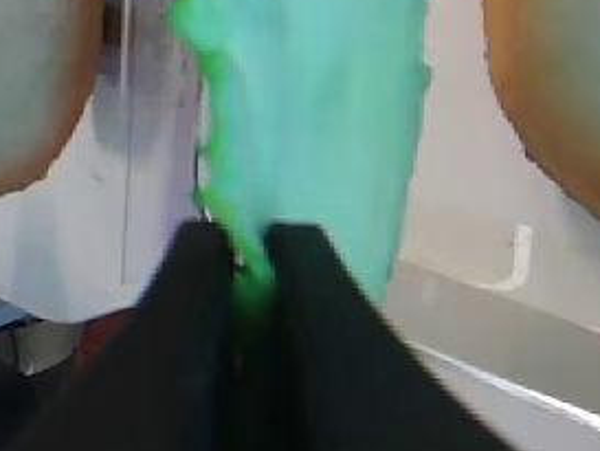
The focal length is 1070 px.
Question: Could you estimate how far pixel 260,91 is from the camera in centimeters? A rough figure will do.
Answer: 12

Question: Give me the range from the camera to pixel 568,104. Use centimeters. A rough figure will do.
Answer: 24

Question: Report the depth value at pixel 5,287. Use centimeters. A rough figure will do.
Answer: 39

Question: Find the real distance, not the image one, between pixel 568,104 and pixel 260,91. Use centimeters. A rough figure will do.
Answer: 14

Question: Now determine: pixel 223,130 or pixel 467,258, which is farther from the camera?
Answer: pixel 467,258

Question: Which is further into the scene, pixel 475,108 or pixel 284,258?
Answer: pixel 475,108

